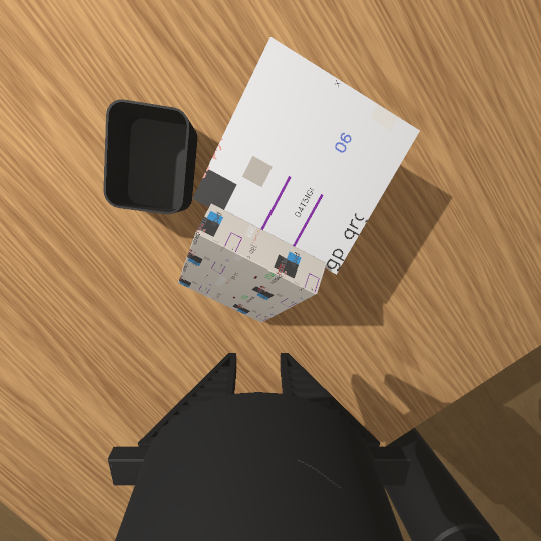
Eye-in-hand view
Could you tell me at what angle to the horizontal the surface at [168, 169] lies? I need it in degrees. 0 deg
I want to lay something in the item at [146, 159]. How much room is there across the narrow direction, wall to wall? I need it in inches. 2 in
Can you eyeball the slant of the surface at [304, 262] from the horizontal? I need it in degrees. 35 deg
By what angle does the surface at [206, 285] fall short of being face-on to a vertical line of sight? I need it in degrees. 55 deg
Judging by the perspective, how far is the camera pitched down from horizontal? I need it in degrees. 76 deg
